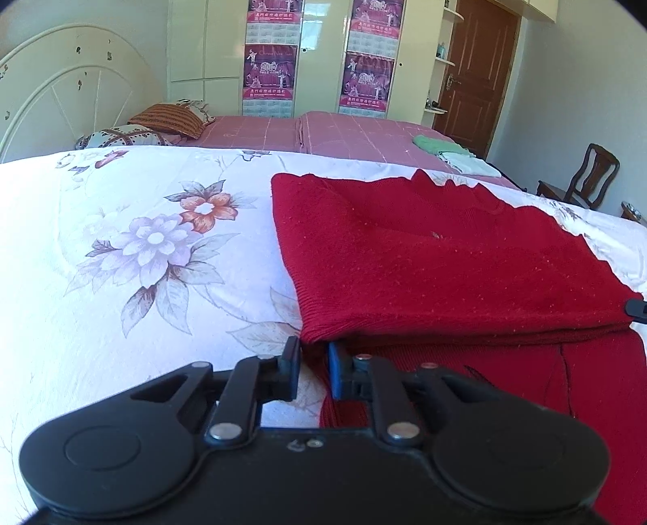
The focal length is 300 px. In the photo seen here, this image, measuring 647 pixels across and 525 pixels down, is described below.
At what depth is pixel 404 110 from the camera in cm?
205.2

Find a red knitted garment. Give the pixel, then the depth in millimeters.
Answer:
(441, 259), 189 millimeters

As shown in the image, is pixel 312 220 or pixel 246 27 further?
pixel 246 27

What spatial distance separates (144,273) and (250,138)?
1.279 m

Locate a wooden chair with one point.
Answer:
(586, 174)

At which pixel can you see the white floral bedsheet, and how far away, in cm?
[121,242], 19.4 cm

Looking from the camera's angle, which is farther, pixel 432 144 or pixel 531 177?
pixel 531 177

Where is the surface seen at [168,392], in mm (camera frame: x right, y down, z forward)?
(-43, 35, 77)

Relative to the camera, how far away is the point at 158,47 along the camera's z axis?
135.6 cm

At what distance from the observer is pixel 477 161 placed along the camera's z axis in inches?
47.50

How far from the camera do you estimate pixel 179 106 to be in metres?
1.289

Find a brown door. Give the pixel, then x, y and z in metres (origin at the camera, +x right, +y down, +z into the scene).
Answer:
(473, 77), at (1.574, -1.926, 2.144)

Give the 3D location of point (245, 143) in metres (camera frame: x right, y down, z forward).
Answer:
(-0.298, -0.574, 1.212)

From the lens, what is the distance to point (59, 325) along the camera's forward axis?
13.3 cm

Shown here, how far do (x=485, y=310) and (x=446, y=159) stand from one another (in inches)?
48.54

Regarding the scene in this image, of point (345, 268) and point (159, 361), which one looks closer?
point (159, 361)

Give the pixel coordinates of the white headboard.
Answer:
[69,93]

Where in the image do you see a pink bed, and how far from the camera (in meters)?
(344, 133), 1.285 meters

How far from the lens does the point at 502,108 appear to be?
2343mm

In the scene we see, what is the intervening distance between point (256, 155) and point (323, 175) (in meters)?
0.083

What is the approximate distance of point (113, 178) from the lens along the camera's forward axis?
0.832ft

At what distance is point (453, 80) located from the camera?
2178mm

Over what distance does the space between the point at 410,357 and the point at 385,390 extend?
0.068 metres
